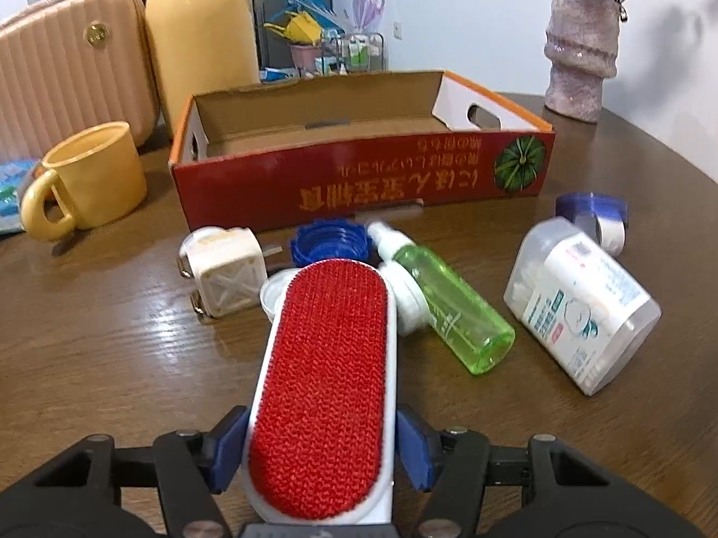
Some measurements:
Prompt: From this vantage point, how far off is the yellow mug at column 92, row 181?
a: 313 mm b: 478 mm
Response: a

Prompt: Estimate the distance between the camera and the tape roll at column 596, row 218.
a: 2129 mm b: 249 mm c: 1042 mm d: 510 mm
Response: b

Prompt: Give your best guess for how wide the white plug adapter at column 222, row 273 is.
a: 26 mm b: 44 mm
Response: b

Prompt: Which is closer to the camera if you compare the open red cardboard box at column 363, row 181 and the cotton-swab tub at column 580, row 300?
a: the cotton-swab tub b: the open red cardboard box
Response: a

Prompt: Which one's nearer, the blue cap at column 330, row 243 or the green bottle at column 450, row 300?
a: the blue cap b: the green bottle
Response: b

